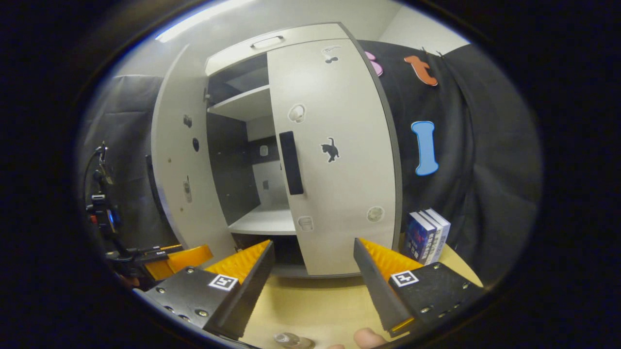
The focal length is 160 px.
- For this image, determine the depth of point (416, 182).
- 0.641 meters
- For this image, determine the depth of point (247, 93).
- 0.369 meters
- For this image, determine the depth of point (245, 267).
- 0.093 meters
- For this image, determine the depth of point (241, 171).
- 0.600 meters
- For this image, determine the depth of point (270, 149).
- 0.684 meters
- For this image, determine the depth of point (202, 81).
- 0.319 meters
